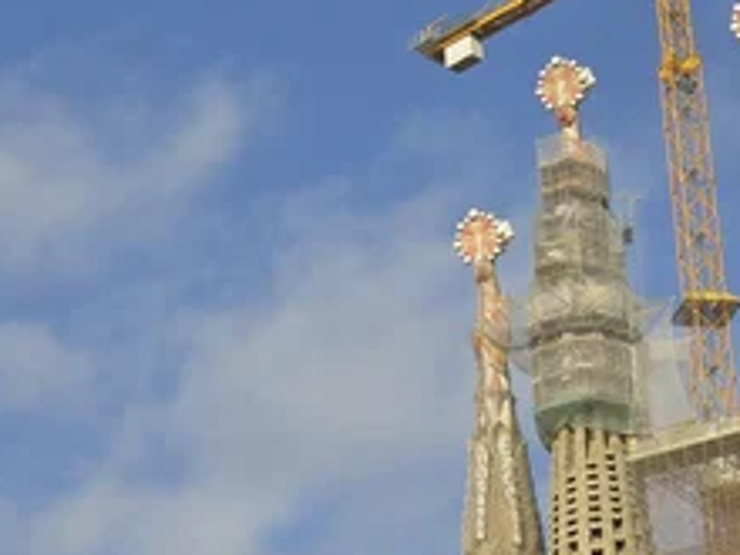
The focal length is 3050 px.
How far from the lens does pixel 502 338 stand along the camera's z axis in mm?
69470

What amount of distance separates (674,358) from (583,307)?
3802 mm

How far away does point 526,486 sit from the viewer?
67954 millimetres

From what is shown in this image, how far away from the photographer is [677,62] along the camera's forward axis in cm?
7989

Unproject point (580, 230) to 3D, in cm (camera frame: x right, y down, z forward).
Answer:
(471, -105, 6842)

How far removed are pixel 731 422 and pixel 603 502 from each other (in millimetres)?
3949

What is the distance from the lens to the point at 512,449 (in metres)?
68.2

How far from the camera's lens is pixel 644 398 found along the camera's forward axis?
2692 inches

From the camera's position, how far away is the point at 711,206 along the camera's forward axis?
255 feet

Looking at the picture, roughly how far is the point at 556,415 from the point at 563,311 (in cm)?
253

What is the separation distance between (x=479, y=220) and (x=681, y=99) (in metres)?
10.3

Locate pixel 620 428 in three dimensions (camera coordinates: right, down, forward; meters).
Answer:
(5.44, 3.28, 66.05)

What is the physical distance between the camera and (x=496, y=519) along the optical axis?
67.0 meters

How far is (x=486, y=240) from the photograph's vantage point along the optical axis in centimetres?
7100

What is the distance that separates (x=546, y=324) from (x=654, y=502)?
4.59 m

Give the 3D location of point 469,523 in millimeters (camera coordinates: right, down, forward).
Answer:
(2199, 5438, 67438)

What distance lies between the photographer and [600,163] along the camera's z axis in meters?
70.2
